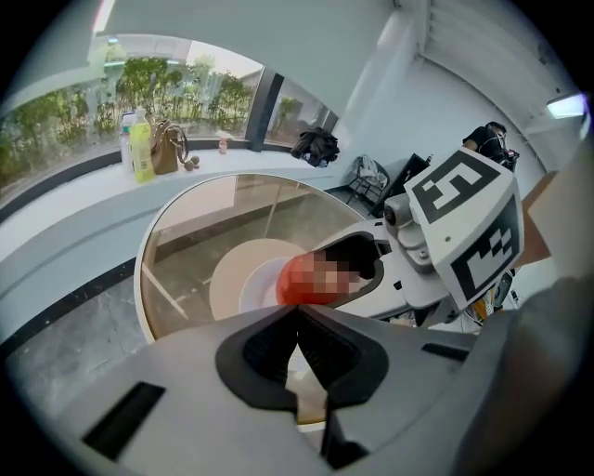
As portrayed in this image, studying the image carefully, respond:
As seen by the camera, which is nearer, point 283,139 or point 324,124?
point 283,139

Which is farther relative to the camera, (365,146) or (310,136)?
(365,146)

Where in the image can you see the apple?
(300, 278)

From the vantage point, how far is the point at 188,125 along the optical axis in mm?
527

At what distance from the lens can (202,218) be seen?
27.7 centimetres

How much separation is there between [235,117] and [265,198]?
0.738m

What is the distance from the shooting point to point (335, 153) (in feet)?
4.355

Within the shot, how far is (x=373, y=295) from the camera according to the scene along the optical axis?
0.324ft

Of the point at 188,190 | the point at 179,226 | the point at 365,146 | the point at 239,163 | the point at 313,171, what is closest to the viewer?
the point at 179,226

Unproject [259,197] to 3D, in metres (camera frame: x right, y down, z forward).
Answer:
(-0.127, -0.136, 0.453)

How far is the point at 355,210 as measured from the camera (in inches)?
74.47

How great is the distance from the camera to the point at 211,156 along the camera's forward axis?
587 millimetres

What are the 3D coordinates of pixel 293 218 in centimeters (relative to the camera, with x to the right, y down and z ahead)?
(-1.4, -7.9, 57.7)

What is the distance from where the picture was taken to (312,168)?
1088mm

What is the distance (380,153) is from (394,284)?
2.672 m

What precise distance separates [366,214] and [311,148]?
1.304 meters

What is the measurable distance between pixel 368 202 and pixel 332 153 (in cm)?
147.6

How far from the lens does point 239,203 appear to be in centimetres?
38.9
